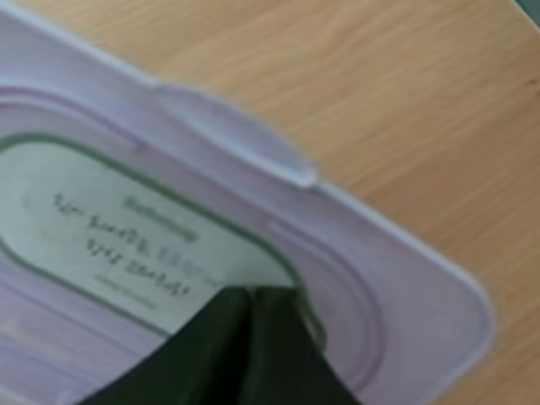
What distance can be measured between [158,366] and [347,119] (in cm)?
17.3

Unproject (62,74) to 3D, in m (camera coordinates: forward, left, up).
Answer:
(0.113, 0.035, 0.022)

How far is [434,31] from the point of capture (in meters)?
0.266

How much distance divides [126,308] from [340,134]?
13.1 cm

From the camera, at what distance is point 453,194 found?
0.786ft

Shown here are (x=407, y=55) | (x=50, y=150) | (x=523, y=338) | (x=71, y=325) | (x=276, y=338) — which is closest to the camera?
(x=276, y=338)

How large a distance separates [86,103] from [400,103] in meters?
0.160

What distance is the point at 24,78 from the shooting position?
113 millimetres

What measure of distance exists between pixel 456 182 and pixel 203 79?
102mm

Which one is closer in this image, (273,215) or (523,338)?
(273,215)

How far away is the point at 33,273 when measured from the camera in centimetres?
13.5

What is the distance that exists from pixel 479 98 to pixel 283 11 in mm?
86

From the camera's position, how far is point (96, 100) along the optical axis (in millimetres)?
115

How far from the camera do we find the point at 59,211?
0.126m

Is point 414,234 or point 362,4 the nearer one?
point 414,234

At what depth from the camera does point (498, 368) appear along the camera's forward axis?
21.8 cm

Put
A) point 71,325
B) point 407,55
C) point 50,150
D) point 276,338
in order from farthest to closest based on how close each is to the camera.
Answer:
point 407,55
point 71,325
point 50,150
point 276,338

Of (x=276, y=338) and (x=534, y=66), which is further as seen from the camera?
(x=534, y=66)

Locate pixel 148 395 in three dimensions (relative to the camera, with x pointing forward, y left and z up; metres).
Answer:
(0.079, 0.014, -0.022)

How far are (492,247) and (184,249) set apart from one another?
14.3 cm

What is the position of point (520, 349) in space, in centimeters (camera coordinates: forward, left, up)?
(22.1, -8.4, -4.9)

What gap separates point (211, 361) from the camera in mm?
90

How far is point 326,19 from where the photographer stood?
0.264 meters
